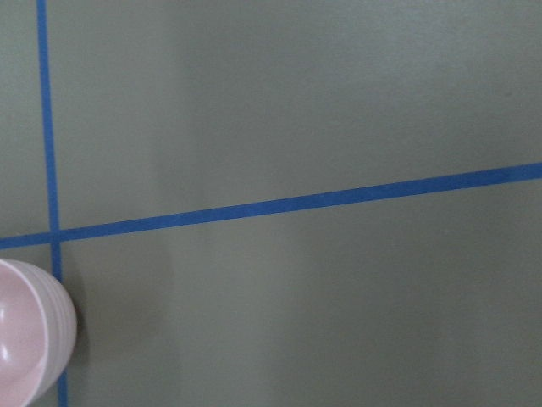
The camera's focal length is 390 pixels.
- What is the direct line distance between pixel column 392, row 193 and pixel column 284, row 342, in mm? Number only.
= 133
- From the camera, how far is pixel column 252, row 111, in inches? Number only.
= 11.9
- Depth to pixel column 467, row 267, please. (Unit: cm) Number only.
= 25.9
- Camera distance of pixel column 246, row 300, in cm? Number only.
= 29.6
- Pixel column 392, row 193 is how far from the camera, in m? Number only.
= 0.273
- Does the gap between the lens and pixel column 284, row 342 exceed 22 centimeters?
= Yes
